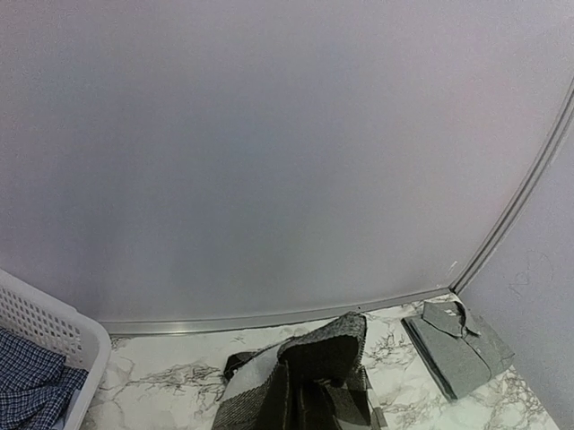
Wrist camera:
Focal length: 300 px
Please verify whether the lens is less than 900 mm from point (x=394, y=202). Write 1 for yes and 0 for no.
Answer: 1
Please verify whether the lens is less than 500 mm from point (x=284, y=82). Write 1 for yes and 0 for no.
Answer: 1
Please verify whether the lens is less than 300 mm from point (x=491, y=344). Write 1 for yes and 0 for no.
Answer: 0
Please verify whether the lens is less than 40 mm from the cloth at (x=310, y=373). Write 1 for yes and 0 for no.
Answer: 0
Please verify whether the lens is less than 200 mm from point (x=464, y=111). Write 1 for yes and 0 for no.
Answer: 0
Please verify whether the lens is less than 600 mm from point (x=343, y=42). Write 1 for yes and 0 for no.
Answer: 1
